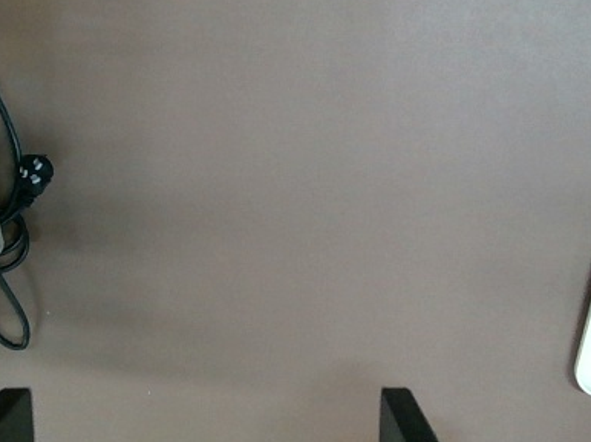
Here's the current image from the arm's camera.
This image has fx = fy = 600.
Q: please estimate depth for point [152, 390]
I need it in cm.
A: In this image, the depth of point [152, 390] is roughly 67.5 centimetres.
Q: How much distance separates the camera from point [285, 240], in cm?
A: The camera sees point [285, 240] at a depth of 62.9 centimetres.
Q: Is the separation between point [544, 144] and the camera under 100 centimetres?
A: yep
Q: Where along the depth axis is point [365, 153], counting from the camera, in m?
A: Along the camera's viewing axis, point [365, 153] is 0.603 metres out.
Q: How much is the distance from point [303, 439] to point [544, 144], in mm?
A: The direct distance between point [303, 439] and point [544, 144] works out to 416 millimetres.
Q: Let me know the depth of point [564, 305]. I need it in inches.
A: In camera coordinates, point [564, 305] has a depth of 25.8 inches.
